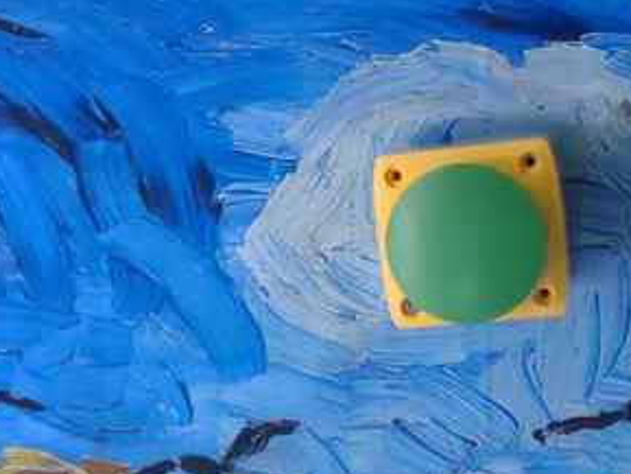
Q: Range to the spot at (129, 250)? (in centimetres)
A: 47.7
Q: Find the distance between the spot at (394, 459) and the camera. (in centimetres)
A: 45.6
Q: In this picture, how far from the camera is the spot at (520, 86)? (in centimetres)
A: 42.1
